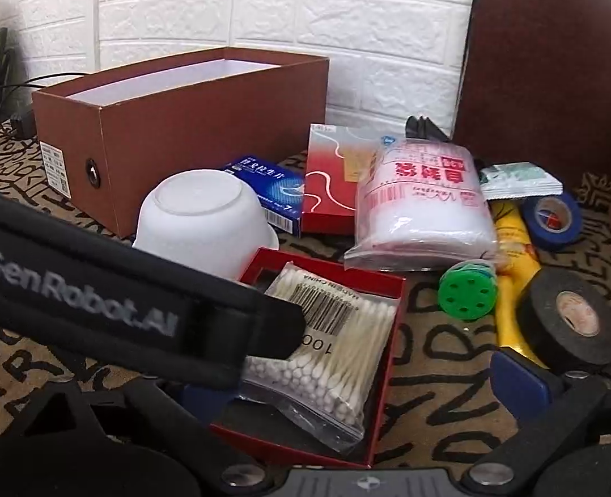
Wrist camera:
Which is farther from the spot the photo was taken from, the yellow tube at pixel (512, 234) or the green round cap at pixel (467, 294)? the yellow tube
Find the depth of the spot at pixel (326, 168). 340mm
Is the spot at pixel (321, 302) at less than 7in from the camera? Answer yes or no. no
